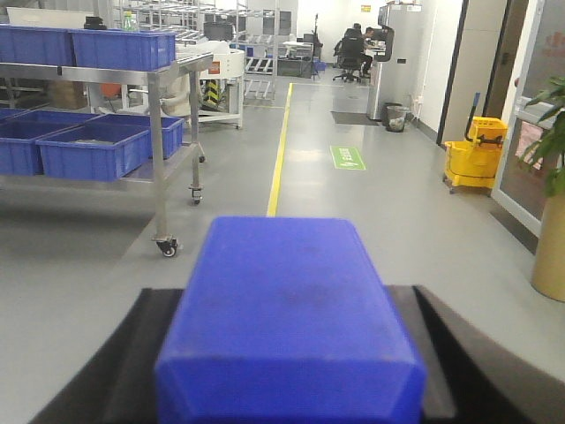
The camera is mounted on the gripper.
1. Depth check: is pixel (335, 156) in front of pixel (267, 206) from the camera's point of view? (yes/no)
No.
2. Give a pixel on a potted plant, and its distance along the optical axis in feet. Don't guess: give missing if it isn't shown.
(549, 221), 6.3 ft
